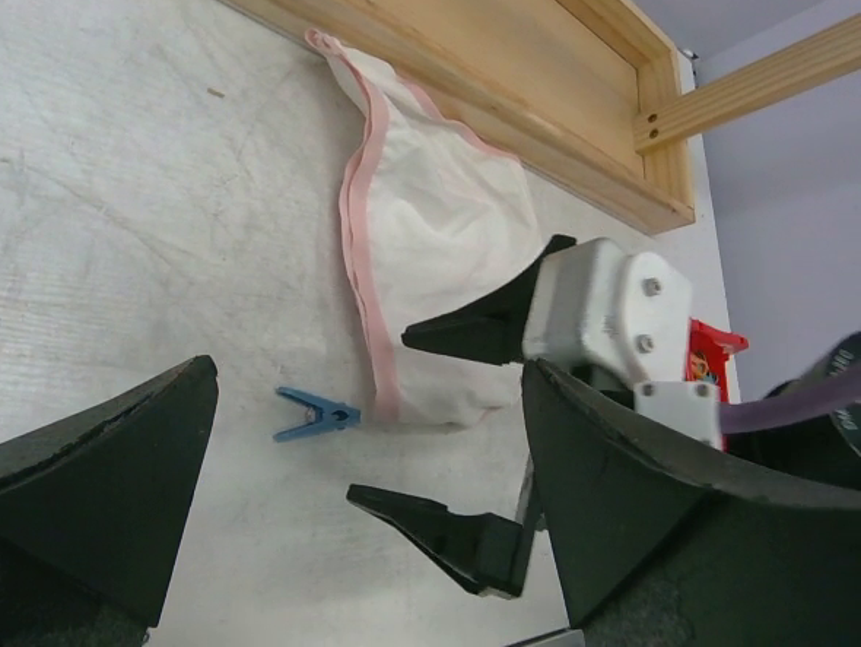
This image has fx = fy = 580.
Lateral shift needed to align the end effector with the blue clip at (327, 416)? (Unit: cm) Roughly 3 cm to the left.
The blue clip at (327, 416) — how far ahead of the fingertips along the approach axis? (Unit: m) The blue clip at (327, 416) is 0.08 m ahead.
